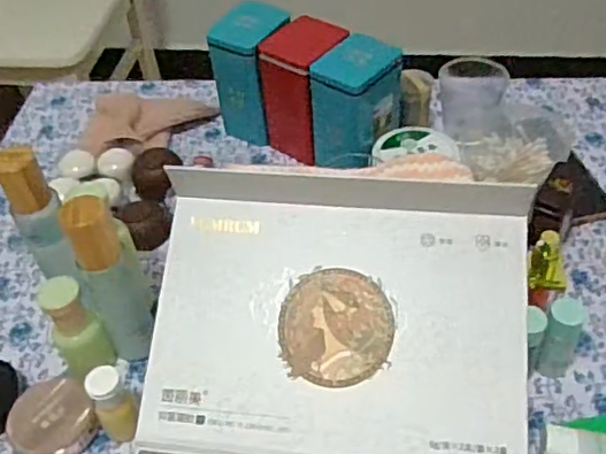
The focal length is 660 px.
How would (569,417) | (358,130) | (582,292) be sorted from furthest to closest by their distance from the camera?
(358,130) → (582,292) → (569,417)

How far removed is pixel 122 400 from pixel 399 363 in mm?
223

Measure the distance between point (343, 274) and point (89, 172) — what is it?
382 millimetres

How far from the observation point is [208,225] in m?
0.540

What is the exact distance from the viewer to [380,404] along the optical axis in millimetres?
490

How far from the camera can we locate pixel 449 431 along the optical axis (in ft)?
1.571

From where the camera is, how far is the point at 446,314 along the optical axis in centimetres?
50.5

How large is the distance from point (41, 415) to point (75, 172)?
1.010 ft

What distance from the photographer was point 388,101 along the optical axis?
2.298 ft

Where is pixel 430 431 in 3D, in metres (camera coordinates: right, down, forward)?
(0.092, 0.147, 0.481)

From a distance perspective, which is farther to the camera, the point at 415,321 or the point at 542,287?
the point at 542,287

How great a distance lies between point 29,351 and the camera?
0.618 meters

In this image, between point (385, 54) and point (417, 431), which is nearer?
point (417, 431)

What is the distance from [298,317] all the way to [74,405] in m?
0.208

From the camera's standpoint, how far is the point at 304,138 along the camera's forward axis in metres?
0.754

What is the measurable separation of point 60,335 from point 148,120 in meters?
0.344

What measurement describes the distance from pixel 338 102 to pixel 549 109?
317 mm

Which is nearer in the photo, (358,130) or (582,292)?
(582,292)

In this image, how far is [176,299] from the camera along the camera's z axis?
53.0 centimetres

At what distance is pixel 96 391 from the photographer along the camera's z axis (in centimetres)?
50.6

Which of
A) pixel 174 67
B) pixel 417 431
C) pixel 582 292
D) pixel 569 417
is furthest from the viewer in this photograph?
pixel 174 67

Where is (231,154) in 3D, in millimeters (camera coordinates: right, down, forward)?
(-86, -88, 801)

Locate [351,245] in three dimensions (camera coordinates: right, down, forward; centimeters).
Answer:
(3.8, 1.4, 52.7)
